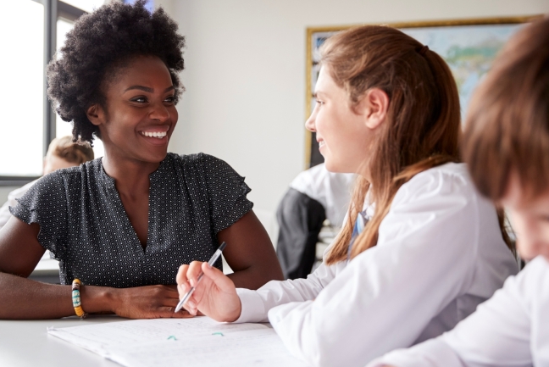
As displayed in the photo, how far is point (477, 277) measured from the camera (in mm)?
942

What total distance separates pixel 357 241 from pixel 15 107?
4203mm

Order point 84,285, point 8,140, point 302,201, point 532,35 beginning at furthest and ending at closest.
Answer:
point 8,140
point 302,201
point 84,285
point 532,35

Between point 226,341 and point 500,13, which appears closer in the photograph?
point 226,341

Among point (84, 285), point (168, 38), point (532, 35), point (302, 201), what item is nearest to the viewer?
point (532, 35)

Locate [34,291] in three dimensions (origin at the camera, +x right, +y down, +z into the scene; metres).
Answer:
(-0.54, 0.24, 1.33)

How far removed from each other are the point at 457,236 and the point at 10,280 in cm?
101

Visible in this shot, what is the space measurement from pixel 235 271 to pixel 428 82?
2.50 feet

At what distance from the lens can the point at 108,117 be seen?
5.63 ft

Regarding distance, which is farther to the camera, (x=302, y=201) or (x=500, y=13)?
(x=500, y=13)

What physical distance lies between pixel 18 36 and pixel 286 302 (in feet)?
13.5

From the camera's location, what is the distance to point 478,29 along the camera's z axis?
520cm

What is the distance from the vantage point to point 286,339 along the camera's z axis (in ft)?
3.19

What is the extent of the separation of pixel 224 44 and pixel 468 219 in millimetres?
5054

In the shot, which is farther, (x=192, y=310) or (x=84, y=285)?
(x=84, y=285)

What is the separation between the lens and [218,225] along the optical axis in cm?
164

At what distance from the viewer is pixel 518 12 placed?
5133 millimetres

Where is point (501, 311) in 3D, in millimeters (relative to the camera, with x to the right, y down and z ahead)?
(300, 169, 793)

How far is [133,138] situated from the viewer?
1653mm

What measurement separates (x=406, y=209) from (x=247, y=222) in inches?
29.9

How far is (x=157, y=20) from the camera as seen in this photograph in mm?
1813

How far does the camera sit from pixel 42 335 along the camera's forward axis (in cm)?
114

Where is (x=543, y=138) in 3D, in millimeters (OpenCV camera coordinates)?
(261, -44, 586)
